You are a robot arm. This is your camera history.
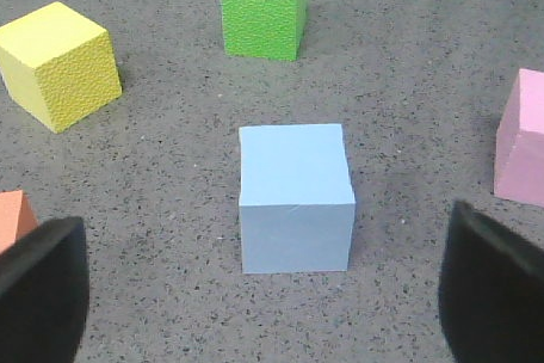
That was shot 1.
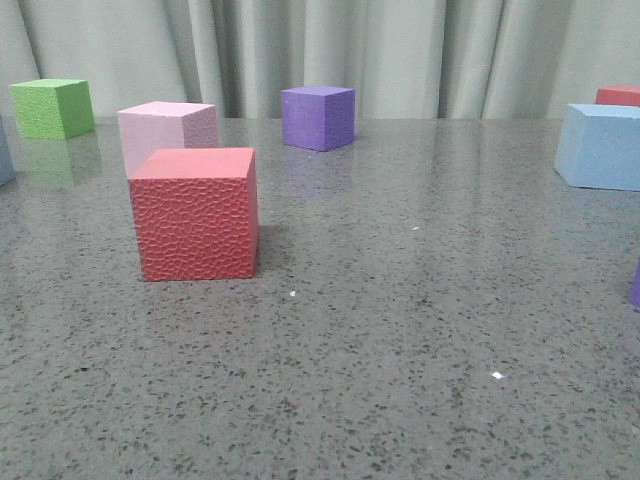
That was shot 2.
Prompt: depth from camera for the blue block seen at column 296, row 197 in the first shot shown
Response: 29.8 centimetres.

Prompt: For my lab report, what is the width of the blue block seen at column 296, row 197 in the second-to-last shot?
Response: 5.8 centimetres.

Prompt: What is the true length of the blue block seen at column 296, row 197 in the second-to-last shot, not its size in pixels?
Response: 8.4 centimetres.

